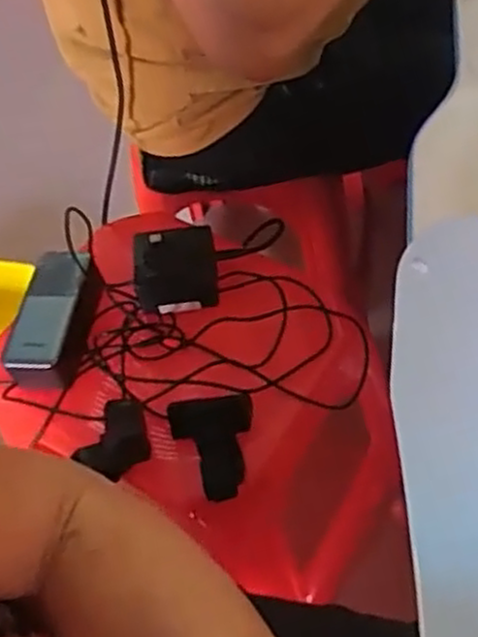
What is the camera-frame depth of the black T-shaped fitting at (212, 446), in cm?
63.0
